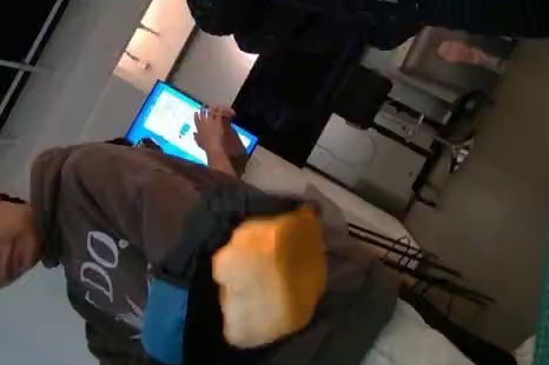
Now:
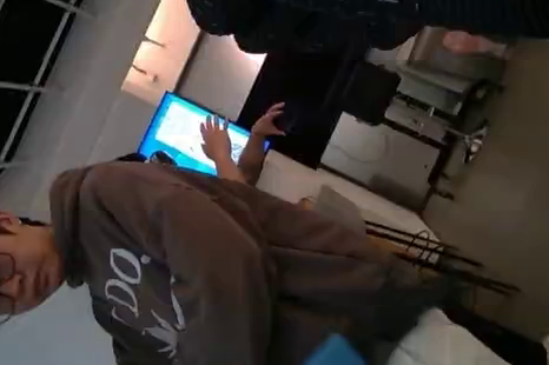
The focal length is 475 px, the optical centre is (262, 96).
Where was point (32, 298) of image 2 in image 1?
[4, 276]
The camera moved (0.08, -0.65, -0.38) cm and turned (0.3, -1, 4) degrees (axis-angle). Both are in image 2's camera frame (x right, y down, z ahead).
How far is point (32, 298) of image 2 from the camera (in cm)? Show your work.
Match in image 1: (4, 276)
Lens distortion: small
Without the rotation = (4, 276) rotated by (-0.3, 1, -4) degrees = (27, 294)
Parallax in x = 27 − 32 = -5 px, too small to triangulate
Estimated depth ≈ 72.4 cm
